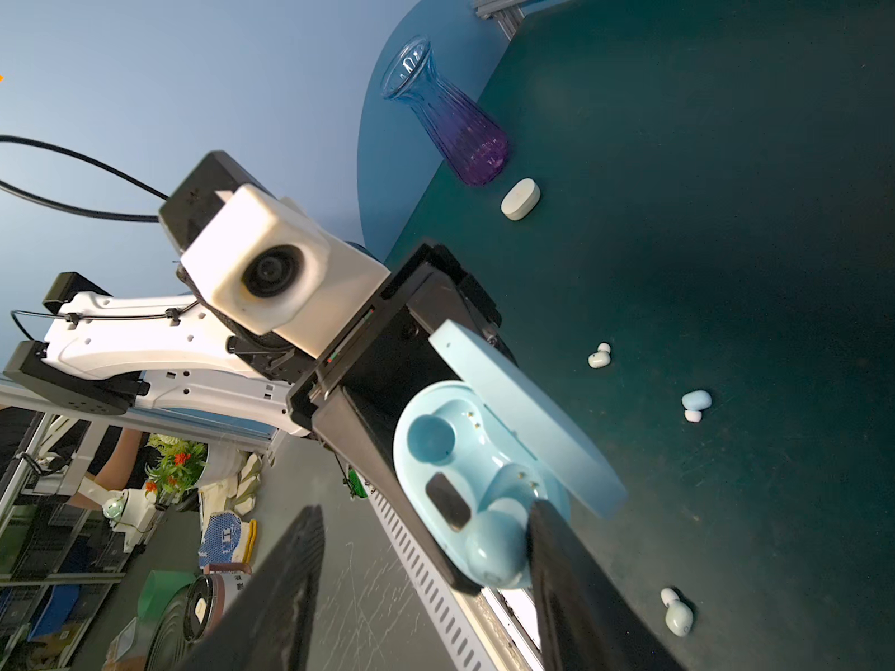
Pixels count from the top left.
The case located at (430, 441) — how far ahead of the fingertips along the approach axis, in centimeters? Something like 2.5 cm.
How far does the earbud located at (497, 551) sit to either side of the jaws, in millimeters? Around 16 mm right.
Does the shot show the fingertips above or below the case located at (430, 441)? The fingertips appear below the case located at (430, 441) in the shot.
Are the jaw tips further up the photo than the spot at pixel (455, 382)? No.
